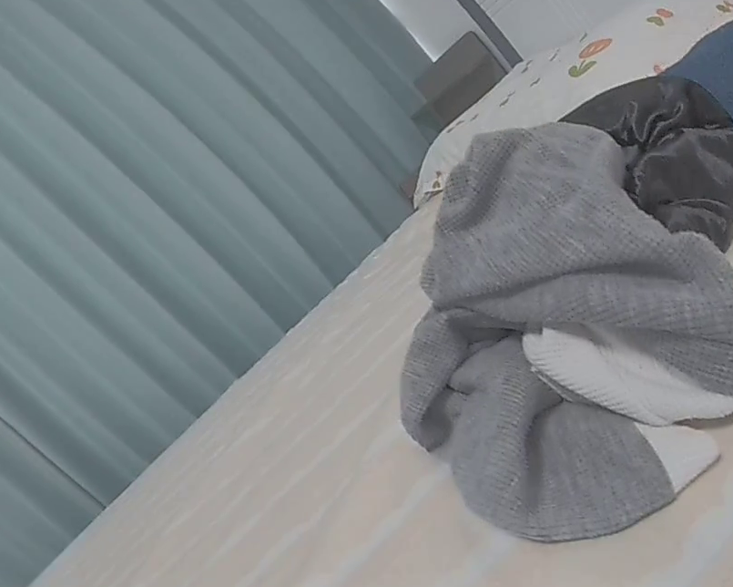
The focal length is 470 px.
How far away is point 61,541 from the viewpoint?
1.145 meters

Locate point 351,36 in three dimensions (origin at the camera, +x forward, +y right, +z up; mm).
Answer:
(1476, -24, 801)

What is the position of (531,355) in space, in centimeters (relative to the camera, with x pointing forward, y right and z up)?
(23.6, 8.3, -2.8)

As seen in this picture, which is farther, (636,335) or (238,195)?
(238,195)

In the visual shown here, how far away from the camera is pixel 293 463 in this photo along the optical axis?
41.7cm

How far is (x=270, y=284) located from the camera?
1.362 metres

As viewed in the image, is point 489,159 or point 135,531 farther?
point 135,531

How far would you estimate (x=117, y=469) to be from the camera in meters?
1.218

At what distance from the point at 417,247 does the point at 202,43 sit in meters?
0.977

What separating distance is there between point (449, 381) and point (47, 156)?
136.2 centimetres

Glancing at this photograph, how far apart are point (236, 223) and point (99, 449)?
781mm

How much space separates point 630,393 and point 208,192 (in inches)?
50.57

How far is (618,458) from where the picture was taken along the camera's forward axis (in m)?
0.181

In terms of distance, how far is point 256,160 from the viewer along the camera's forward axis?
4.435 feet

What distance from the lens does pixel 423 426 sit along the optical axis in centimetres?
28.0

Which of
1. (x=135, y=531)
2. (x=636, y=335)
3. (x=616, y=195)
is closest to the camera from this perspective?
(x=636, y=335)

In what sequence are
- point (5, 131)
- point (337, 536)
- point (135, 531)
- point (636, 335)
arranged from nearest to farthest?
point (636, 335) → point (337, 536) → point (135, 531) → point (5, 131)

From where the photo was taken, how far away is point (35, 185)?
116.4 centimetres

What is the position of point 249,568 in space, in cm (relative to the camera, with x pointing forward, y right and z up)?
(30.3, -8.5, -20.2)

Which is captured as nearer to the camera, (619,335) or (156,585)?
(619,335)

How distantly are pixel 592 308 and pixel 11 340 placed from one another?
4.749 feet

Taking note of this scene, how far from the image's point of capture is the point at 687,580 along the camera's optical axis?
0.421 feet

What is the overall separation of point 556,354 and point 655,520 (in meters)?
0.088
